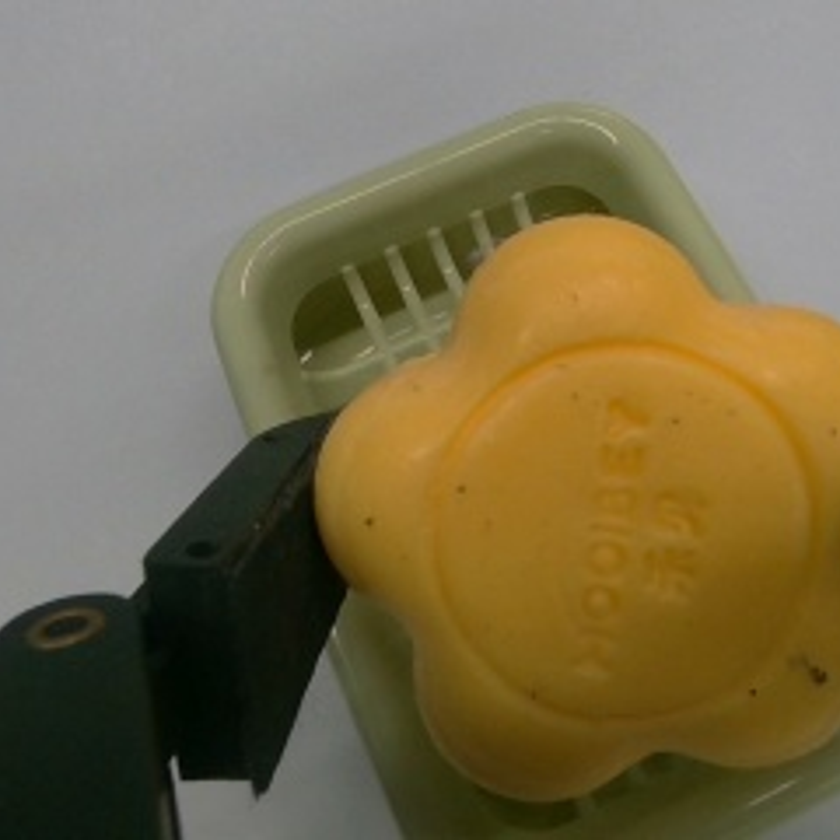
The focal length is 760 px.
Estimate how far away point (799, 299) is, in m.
0.160
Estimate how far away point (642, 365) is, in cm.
6.7
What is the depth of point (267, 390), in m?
0.125
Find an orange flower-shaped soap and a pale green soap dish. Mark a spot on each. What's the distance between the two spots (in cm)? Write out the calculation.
Orange flower-shaped soap: at (607, 481), depth: about 6.8 cm
Pale green soap dish: at (344, 278), depth: about 14.3 cm
Gap across the image: about 5.1 cm
Depth gap = 14.3 - 6.8 = 7.5 cm
Distance = sqrt(gap across the image^2 + depth gap^2) = sqrt(5.1^2 + 7.5^2) = 9.1 cm
